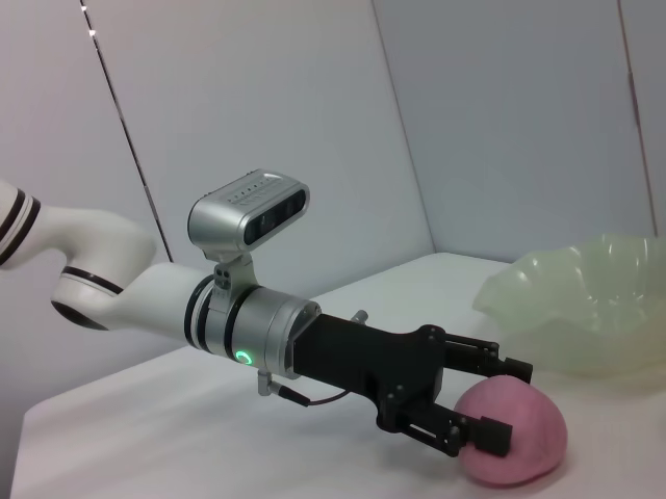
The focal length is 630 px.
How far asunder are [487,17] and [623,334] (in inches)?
16.62

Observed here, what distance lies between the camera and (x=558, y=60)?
643 millimetres

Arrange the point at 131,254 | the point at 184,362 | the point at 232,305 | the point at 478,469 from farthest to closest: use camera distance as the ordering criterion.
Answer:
the point at 184,362 → the point at 131,254 → the point at 232,305 → the point at 478,469

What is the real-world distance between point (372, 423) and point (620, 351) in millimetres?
190

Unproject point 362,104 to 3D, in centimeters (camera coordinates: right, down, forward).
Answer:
(3.3, -21.4, 91.9)

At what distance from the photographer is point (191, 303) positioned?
452mm

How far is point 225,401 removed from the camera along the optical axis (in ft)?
1.99

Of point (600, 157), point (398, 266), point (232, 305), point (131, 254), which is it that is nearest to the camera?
point (232, 305)

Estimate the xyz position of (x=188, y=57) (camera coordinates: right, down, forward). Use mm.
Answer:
(-195, -250, 819)

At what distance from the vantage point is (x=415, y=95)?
89.0 centimetres

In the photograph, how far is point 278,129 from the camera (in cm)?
87.3

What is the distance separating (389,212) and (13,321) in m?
0.52

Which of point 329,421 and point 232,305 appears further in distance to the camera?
point 329,421

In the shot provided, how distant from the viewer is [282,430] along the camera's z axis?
519 millimetres

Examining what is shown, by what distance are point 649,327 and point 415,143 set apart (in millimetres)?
536

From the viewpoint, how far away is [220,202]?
40.6 centimetres

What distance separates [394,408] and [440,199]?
584 mm

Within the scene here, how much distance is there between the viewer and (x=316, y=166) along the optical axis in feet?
2.95

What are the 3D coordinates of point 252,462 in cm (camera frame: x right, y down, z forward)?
(-6.7, 16.1, 48.2)

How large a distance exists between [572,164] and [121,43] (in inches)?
21.87

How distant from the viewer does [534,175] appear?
728 mm

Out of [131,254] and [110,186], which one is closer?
[131,254]

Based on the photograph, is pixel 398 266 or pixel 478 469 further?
pixel 398 266
